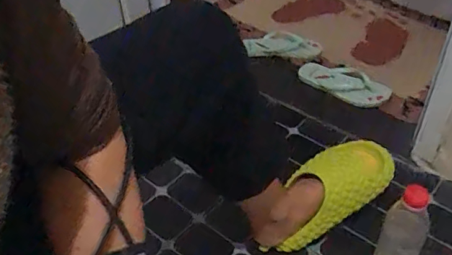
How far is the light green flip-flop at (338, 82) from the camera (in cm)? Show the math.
Edge pixels: (303, 64), (384, 102)
Actual span ≈ 20.7 cm
Apparent span = √((384 - 303)² + (102 - 64)²) = 89 px
Focal length ≈ 450 px
Depth = focal length · actual span / apparent span = 450 · 20.7 / 89 = 104.7 cm
